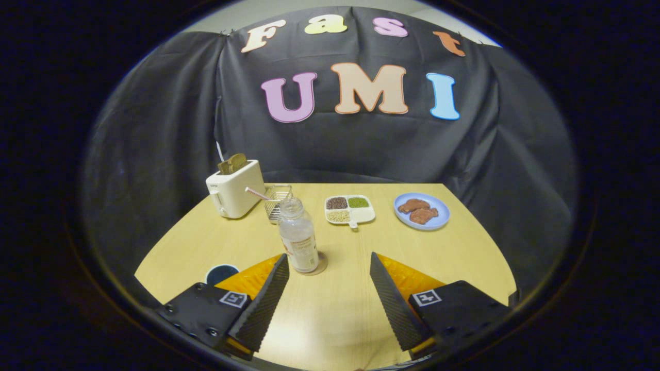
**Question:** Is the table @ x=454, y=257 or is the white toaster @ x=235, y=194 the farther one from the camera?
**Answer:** The white toaster

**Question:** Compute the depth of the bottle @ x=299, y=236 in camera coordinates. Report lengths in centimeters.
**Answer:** 26.3 centimeters

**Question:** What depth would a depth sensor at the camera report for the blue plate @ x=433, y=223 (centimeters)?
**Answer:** 44.8 centimeters

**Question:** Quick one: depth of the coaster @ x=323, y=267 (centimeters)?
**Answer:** 34.9 centimeters

